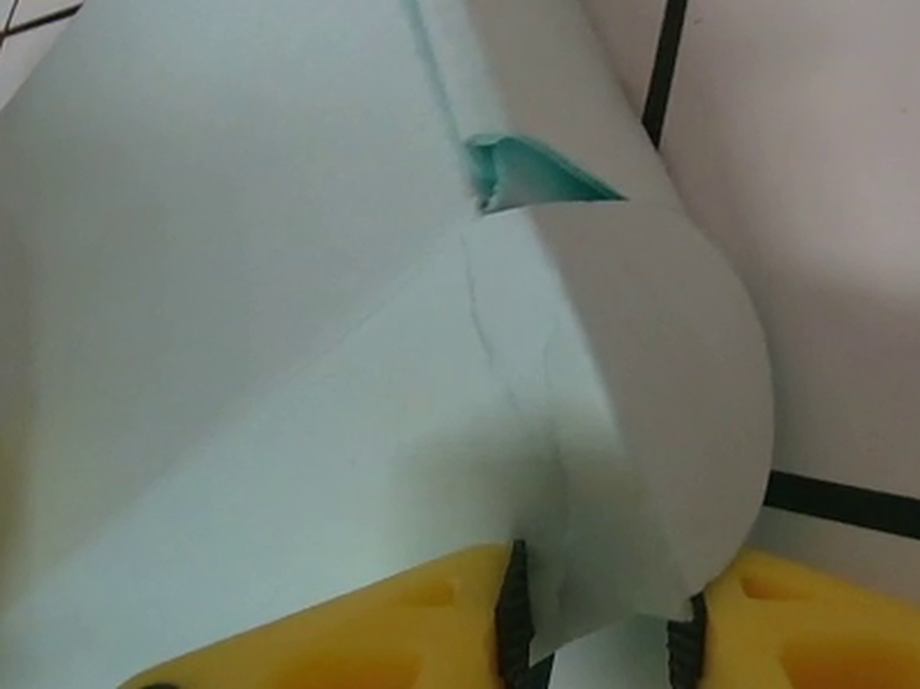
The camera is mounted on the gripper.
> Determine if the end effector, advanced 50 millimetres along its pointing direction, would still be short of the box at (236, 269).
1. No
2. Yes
1. No
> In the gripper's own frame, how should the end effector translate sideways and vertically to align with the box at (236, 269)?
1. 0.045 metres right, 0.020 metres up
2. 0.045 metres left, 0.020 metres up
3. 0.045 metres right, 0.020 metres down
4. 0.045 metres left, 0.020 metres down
2. 0.045 metres left, 0.020 metres up
